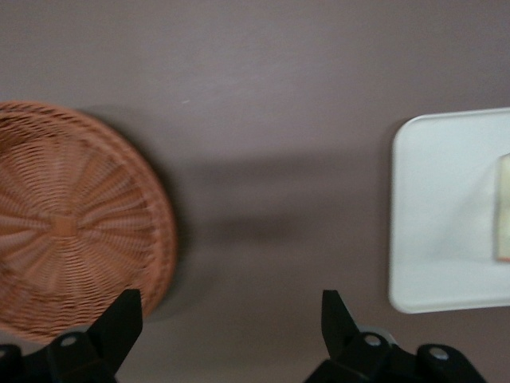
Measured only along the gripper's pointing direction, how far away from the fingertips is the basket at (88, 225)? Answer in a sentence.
For the fingertips to be even with the basket at (88, 225), the arm must advance 22.3 cm.
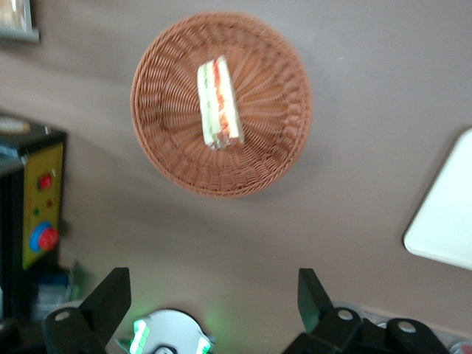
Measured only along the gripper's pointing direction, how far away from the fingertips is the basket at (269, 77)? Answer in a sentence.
For the fingertips to be even with the basket at (269, 77), the arm must advance 34.4 cm.
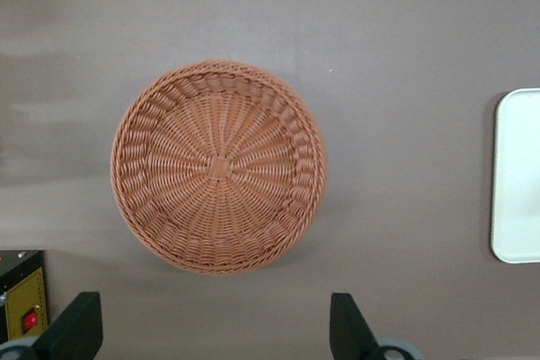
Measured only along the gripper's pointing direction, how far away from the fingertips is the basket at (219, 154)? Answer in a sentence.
For the fingertips to be even with the basket at (219, 154), the arm must advance 41.3 cm.
